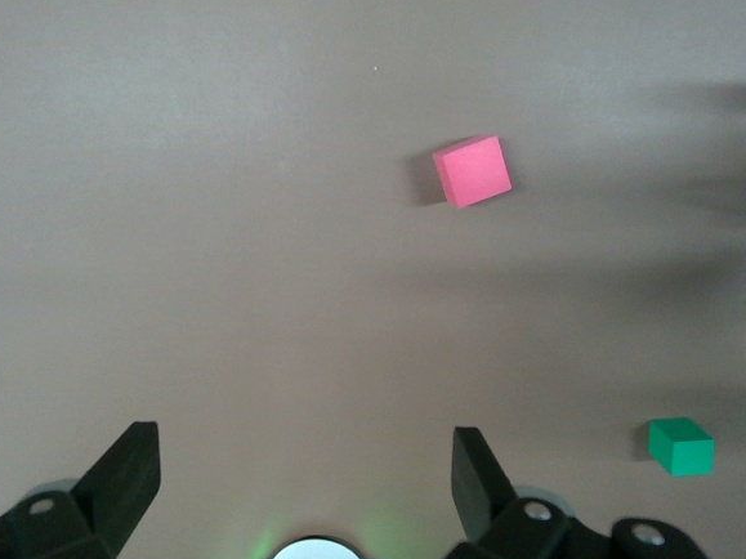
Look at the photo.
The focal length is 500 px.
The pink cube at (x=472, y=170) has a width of 67 millimetres.
